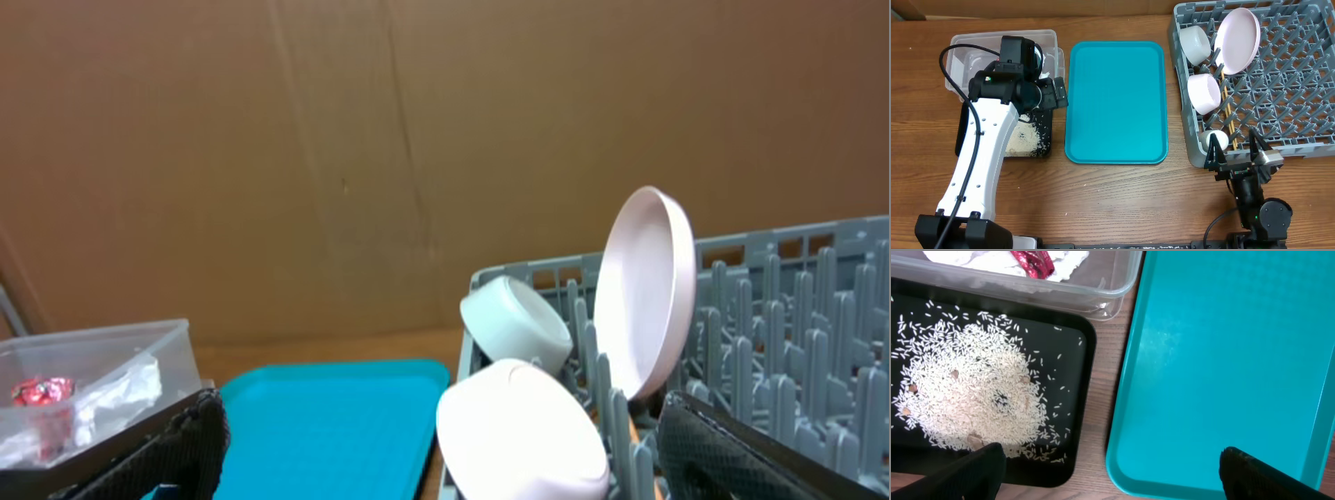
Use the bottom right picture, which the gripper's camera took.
For the fingertips to be even with the crinkled red wrapper at [1033, 261], the arm must advance 18.3 centimeters.
Aligning the claw with the crinkled red wrapper at [1033, 261] in the gripper's own frame takes 8.0 centimeters to the left and 7.7 centimeters up.
Relative to my fingers, the black tray at [1073, 452] is on my left.
To be level with the black tray at [1073, 452], the gripper must still advance 13.4 centimeters.
